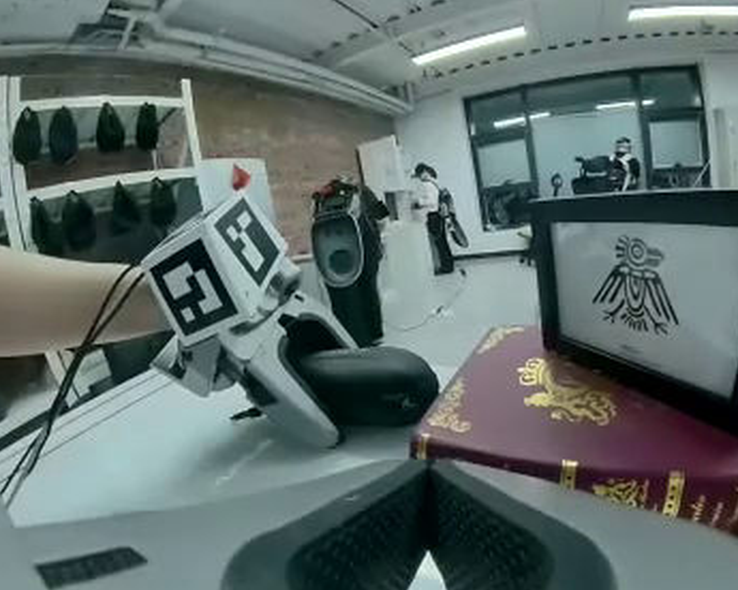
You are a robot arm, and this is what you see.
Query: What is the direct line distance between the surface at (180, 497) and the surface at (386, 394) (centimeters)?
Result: Roughly 18.4 centimeters.
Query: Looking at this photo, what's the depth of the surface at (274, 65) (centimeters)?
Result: Roughly 273.0 centimeters.
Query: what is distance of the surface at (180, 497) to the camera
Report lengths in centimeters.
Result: Roughly 22.0 centimeters.
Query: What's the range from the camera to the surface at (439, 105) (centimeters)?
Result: Roughly 455.9 centimeters.
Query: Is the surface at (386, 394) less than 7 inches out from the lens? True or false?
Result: False.
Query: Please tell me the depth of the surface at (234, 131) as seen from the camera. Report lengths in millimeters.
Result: Roughly 2775 millimeters.
